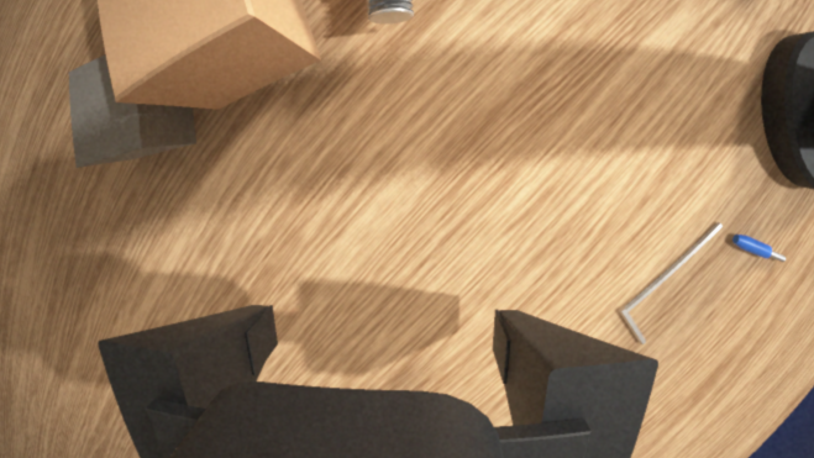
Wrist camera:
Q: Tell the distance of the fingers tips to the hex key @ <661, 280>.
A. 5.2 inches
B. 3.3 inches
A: A. 5.2 inches
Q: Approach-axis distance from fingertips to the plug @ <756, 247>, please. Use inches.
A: 0.5 inches
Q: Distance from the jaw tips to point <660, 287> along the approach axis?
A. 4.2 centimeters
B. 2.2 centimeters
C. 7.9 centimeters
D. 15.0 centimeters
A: B. 2.2 centimeters
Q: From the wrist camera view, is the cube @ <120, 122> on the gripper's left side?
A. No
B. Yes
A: B. Yes
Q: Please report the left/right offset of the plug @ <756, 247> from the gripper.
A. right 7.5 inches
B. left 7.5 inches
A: A. right 7.5 inches
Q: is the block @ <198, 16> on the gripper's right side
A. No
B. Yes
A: A. No
